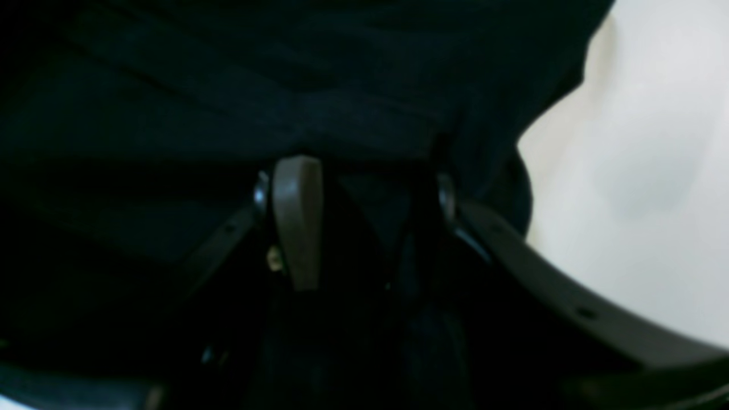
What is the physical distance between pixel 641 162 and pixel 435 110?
107mm

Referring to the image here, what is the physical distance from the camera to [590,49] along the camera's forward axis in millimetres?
142

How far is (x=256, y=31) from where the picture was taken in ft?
0.40

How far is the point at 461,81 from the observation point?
123mm

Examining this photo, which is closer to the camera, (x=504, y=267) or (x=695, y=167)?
(x=504, y=267)

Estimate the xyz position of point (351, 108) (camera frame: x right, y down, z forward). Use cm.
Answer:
(-0.5, -3.7, 11.9)

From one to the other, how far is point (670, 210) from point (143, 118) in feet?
0.77

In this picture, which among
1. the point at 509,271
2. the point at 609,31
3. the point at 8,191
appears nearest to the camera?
the point at 509,271

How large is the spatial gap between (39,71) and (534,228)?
8.27 inches

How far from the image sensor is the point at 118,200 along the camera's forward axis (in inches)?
4.48

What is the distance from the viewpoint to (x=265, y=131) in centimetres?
11.7

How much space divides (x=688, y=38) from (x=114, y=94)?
9.98 inches

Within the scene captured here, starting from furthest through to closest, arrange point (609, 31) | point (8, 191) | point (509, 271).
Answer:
1. point (609, 31)
2. point (8, 191)
3. point (509, 271)

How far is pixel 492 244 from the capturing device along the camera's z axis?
7.5 cm

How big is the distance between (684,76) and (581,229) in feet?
0.30

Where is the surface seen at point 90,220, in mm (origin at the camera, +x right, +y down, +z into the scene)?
(-99, 5, 111)

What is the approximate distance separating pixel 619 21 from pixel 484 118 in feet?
0.30

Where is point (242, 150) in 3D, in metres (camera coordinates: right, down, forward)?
(-0.045, -0.020, 0.115)

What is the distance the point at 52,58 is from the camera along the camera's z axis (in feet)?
0.38

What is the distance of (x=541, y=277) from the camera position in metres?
0.06

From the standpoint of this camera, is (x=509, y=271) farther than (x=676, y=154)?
No

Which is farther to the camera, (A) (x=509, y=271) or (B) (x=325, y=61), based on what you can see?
(B) (x=325, y=61)

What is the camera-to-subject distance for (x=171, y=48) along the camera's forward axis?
0.12 metres
